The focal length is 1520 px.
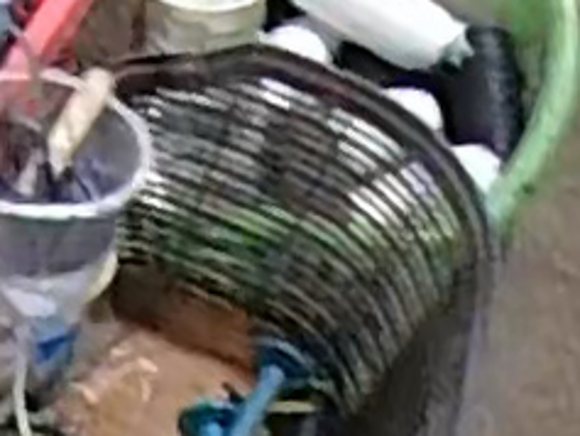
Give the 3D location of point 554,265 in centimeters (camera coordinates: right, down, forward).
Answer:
(29.5, 5.5, 179.0)

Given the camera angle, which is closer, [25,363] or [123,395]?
[25,363]

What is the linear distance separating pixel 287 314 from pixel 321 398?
0.097 meters

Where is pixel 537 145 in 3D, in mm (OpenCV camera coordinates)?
(182, -54, 1186)

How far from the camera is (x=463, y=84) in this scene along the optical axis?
4.353 feet

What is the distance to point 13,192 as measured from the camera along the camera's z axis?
70.6cm

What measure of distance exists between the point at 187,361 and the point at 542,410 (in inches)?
26.67

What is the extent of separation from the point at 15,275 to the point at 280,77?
35.9 centimetres

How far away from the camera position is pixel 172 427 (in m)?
1.057

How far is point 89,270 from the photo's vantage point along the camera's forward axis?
688 mm

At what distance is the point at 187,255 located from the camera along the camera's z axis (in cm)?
108.8

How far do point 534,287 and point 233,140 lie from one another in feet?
2.703

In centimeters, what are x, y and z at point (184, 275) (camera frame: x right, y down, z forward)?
(-7.6, 4.2, 110.4)

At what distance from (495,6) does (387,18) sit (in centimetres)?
8.9

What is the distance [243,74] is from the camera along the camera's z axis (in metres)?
0.980

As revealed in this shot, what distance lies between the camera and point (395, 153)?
1.041 meters

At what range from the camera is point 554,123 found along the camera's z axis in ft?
3.957

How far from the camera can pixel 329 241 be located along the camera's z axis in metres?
1.078

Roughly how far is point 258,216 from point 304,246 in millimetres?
41
